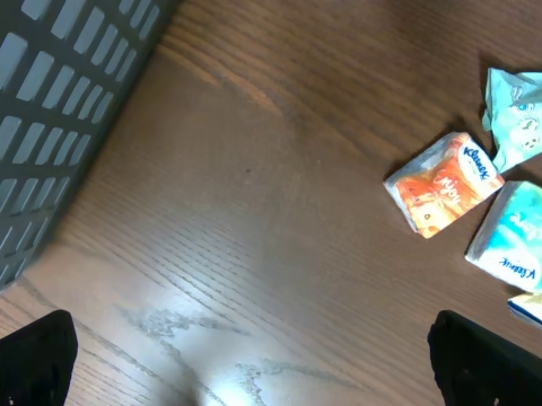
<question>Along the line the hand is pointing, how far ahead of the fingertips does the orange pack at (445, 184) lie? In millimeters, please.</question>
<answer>Measured along the approach axis, the fingertips are short of the orange pack at (445, 184) by 182 millimeters.</answer>
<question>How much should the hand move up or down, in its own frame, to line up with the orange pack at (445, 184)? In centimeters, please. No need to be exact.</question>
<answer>The TCP, moving up or down in gripper coordinates to center on the orange pack at (445, 184), needs to go 4 centimeters down.</answer>
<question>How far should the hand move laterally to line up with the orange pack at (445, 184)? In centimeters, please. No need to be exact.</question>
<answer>For the fingers to line up with the orange pack at (445, 184), the hand should shift 15 centimeters to the right.</answer>
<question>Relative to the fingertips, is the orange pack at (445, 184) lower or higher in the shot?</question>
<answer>In the shot, the orange pack at (445, 184) appears higher than the fingertips.</answer>
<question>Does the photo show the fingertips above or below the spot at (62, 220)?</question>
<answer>The fingertips appear below the spot at (62, 220) in the photo.</answer>
